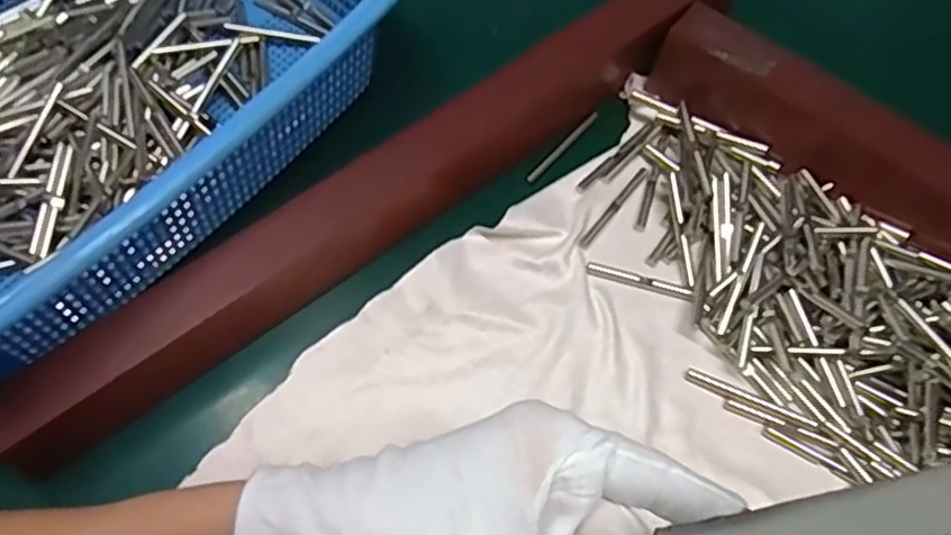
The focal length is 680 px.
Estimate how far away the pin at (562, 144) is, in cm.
33.6
